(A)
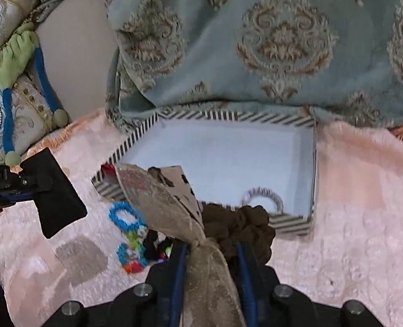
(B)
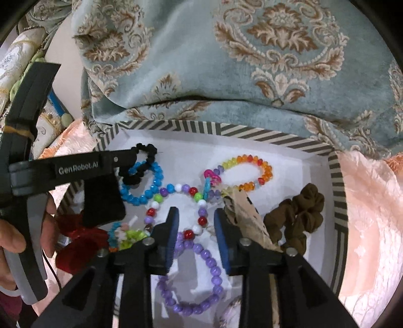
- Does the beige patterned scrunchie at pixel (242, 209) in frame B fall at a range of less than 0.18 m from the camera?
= Yep.
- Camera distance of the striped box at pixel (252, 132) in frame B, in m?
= 0.165
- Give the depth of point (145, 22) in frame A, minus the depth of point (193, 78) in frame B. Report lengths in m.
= 0.286
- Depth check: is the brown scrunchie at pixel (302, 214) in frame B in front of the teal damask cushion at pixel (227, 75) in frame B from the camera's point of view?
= Yep.
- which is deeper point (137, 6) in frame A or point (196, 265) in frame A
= point (137, 6) in frame A
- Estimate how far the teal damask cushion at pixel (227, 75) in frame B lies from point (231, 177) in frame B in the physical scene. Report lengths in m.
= 0.136
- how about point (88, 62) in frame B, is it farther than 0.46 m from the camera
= Nope.
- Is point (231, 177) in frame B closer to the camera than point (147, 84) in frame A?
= Yep.
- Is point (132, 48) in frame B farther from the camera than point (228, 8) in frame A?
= Nope.
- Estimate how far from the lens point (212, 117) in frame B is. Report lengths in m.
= 0.205
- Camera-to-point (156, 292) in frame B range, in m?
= 0.111
